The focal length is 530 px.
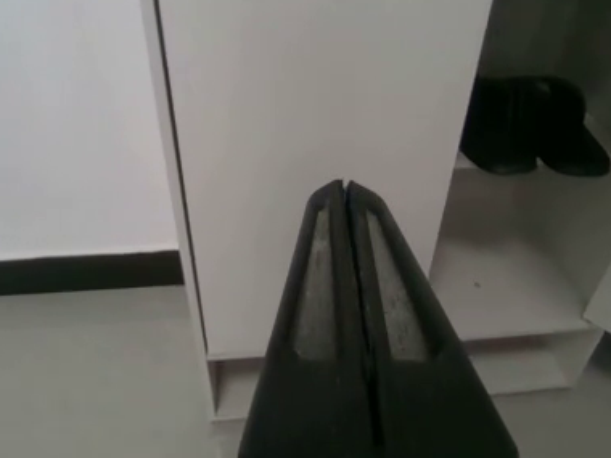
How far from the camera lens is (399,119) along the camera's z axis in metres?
0.415

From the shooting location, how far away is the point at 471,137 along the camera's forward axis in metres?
0.544

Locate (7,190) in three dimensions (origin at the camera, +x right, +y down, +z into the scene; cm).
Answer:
(-40.5, -5.3, 70.8)

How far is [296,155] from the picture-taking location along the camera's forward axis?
419 millimetres

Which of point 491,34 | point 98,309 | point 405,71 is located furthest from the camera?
point 98,309

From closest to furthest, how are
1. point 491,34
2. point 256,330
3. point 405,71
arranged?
point 405,71
point 256,330
point 491,34

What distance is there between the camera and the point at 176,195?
0.417 metres

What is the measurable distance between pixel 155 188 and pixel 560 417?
2.088ft

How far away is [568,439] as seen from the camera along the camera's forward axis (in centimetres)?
69.0

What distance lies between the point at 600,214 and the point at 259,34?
1.587 ft

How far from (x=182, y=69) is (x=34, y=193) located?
464 mm

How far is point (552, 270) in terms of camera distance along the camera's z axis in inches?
28.12

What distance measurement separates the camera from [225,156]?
16.05 inches

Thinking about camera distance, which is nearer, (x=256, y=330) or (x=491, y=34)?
(x=256, y=330)

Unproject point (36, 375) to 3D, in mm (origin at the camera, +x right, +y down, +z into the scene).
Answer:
(-372, 202, 724)

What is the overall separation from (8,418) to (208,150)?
1.702 ft

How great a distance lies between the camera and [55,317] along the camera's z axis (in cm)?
79.1

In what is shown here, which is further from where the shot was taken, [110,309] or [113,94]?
[110,309]

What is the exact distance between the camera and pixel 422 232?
1.627 ft

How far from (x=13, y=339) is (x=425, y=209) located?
629 millimetres

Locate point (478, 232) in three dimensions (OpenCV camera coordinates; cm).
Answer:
(25.1, 0.4, 76.2)

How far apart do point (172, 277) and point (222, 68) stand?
1.723 feet

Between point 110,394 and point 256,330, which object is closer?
point 256,330
